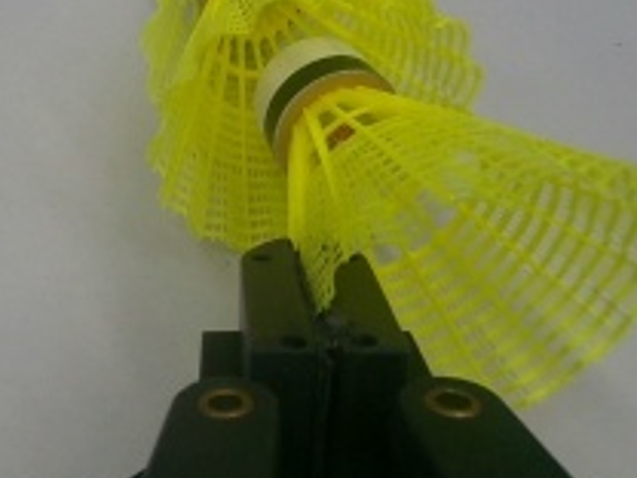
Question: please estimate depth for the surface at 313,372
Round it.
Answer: 0.08 m

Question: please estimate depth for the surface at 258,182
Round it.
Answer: 0.14 m

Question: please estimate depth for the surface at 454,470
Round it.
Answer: 0.06 m

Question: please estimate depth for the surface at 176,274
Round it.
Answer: 0.14 m

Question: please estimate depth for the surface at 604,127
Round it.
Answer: 0.20 m

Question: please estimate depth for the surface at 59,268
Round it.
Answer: 0.14 m

